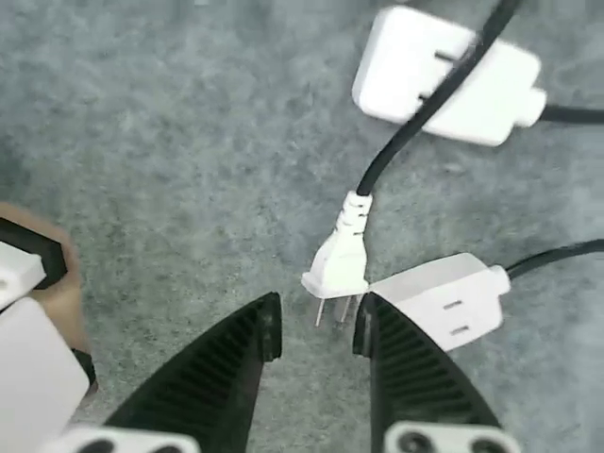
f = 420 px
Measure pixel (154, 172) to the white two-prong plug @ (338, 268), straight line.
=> 75 millimetres.
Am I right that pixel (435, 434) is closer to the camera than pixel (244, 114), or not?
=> Yes.
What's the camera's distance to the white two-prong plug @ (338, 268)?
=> 161 millimetres.
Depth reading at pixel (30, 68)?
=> 135 millimetres.
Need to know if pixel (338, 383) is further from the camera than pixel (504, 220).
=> Yes.
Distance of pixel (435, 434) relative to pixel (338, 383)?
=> 129 millimetres.
